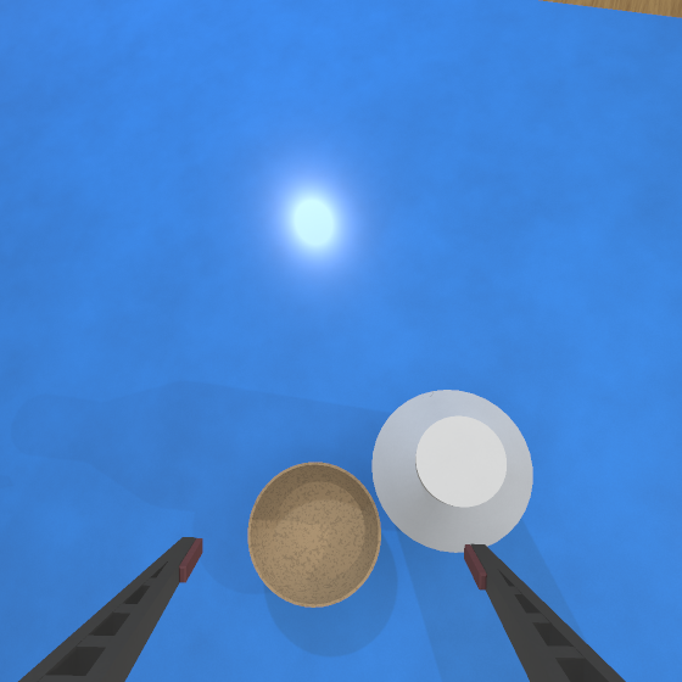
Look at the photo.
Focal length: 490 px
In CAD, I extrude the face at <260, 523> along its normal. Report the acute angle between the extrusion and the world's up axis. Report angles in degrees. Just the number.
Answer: 66
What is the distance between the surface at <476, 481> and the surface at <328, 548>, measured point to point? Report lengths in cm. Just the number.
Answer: 15
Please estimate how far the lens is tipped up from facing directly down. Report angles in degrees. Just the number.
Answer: 19
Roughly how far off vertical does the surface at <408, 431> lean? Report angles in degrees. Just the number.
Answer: 37
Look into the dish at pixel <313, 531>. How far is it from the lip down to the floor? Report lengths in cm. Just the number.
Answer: 2
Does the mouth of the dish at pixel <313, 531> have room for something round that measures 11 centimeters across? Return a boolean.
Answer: false
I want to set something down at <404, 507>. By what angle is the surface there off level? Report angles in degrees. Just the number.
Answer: 53
